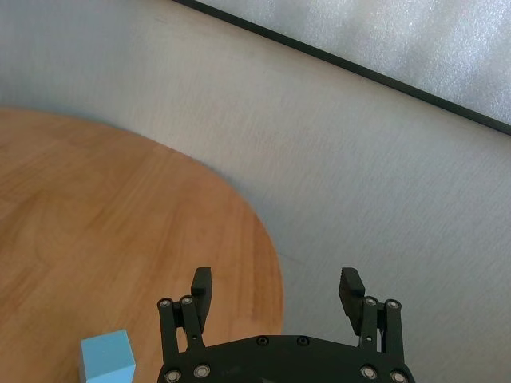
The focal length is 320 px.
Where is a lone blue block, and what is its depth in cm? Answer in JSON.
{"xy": [106, 358], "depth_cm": 21.0}
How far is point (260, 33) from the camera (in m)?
0.450
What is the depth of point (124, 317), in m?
0.273
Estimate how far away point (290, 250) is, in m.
0.616
